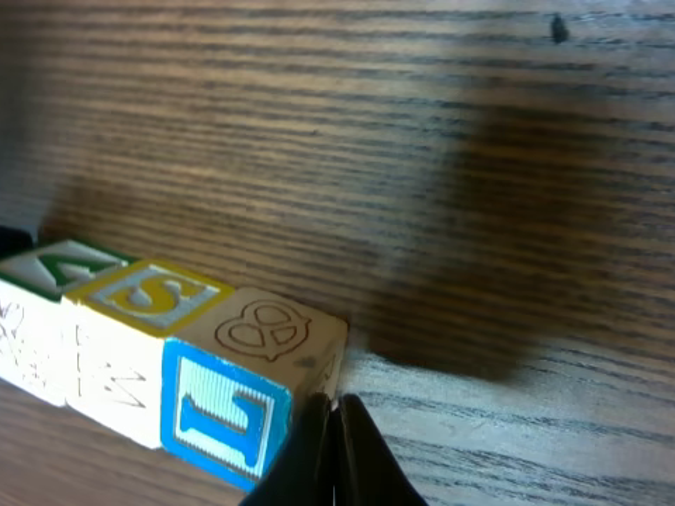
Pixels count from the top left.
What's the z-distance of pixel x=238, y=392 from the camera (mm)? Answer in JSON. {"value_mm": 89}
Need depth of pixel x=398, y=279 from the camera. (in mm) Answer in JSON. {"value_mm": 102}
Give the depth of pixel x=235, y=435 relative to the camera. (in mm) Answer in JSON. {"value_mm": 92}
Length of the straight line joining pixel x=231, y=41 and pixel x=235, y=435 (mm)? Answer in JSON. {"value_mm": 84}
Please determine how far apart pixel x=238, y=392 and pixel x=218, y=107 are. (in mm) Answer in JSON. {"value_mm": 64}
Let me know the depth of pixel x=259, y=174. (in mm) Answer in JSON. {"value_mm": 107}
I need to know: is pixel x=650, y=169 over 200 mm from the camera? Answer in JSON. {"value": false}
